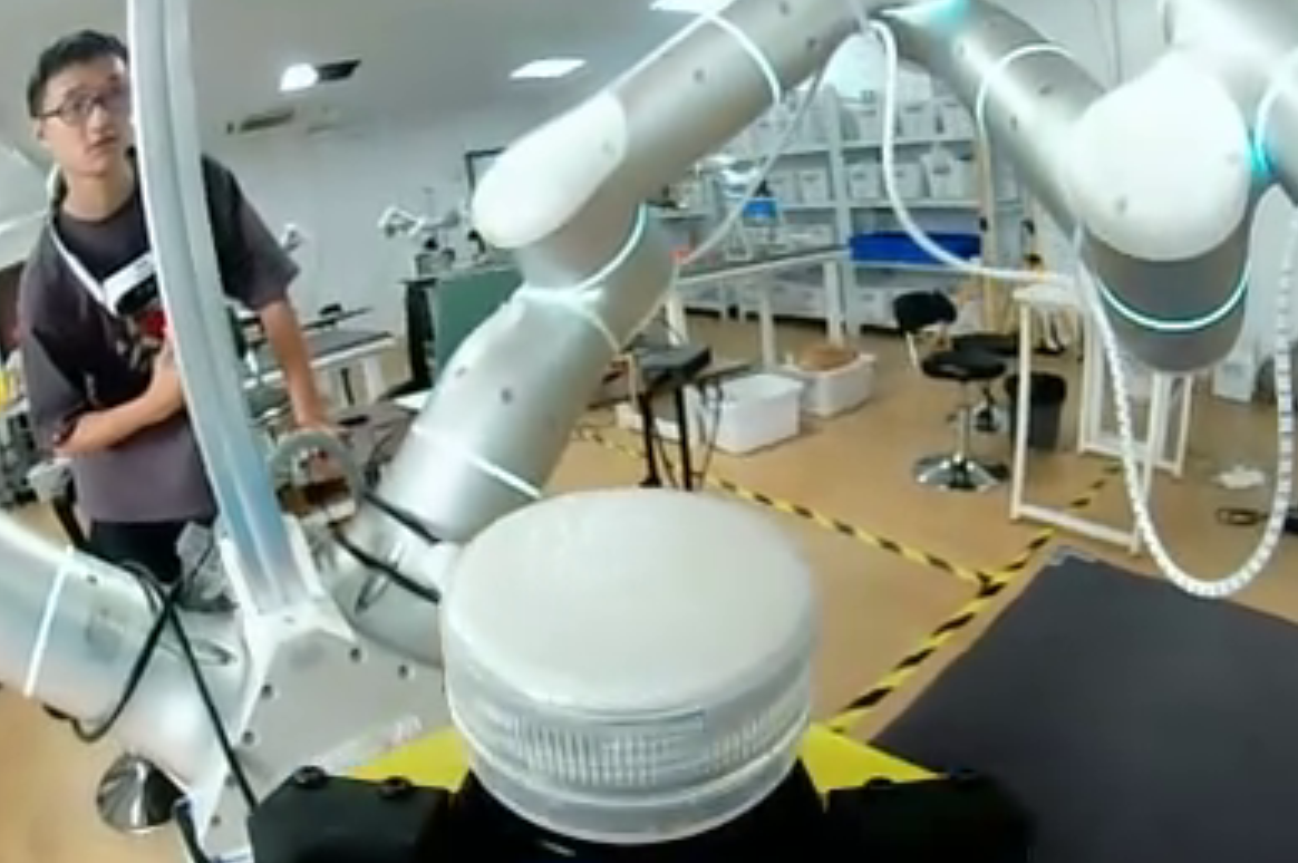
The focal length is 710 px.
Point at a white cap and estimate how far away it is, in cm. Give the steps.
Position in the image: (623, 627)
Edges: (446, 665), (811, 665)
Apparent size = 811 - 446 = 365 px
Real size ≈ 4.1 cm
Distance = focal length × real size / apparent size = 710 × 4.1 / 365 = 8.0 cm
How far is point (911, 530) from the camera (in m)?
2.082
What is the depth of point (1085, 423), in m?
2.502
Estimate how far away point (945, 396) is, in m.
3.156
